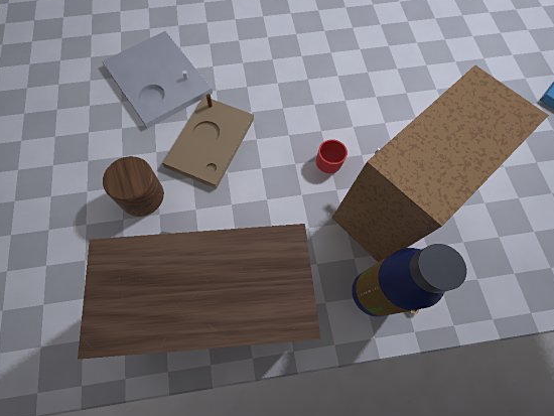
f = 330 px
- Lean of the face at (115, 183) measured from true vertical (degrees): 90
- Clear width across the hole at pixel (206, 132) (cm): 3.1
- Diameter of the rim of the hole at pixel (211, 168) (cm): 1.2
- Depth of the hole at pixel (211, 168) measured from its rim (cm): 0.3
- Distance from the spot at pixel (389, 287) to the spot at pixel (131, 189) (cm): 24.2
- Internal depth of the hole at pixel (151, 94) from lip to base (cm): 0.5
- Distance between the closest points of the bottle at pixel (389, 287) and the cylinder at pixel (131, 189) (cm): 21.7
